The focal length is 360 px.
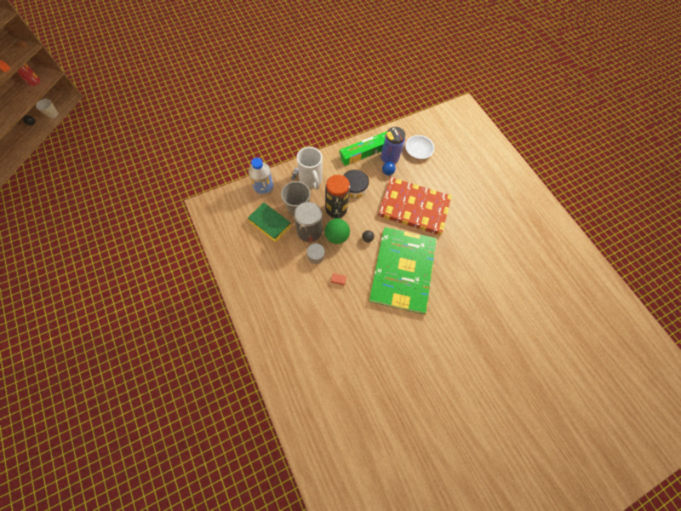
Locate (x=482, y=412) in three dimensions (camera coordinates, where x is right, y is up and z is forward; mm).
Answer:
(350, -388, 898)

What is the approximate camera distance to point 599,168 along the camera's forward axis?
2.165 m

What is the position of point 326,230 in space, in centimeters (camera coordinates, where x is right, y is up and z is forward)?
(-3.9, 7.0, 101.3)

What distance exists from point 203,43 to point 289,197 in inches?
78.49

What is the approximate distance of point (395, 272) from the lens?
39.86 inches

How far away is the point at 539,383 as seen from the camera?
3.052 ft

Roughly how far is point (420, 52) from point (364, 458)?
8.275ft

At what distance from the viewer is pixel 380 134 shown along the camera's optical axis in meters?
1.172

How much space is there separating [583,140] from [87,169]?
2920 mm

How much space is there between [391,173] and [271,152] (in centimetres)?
118.2

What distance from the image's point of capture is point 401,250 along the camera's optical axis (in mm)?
1038

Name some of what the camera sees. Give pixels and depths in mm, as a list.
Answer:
- cup [294, 195]: 1083 mm
- bowl [420, 146]: 1201 mm
- mug [310, 173]: 1053 mm
- jar [336, 196]: 977 mm

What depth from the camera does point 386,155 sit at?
113.4 cm

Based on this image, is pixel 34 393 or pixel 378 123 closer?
pixel 34 393

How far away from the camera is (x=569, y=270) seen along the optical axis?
1056 millimetres

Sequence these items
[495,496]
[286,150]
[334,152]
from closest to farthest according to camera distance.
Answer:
1. [495,496]
2. [334,152]
3. [286,150]

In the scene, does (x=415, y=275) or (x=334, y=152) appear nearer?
(x=415, y=275)

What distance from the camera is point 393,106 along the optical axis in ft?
7.499
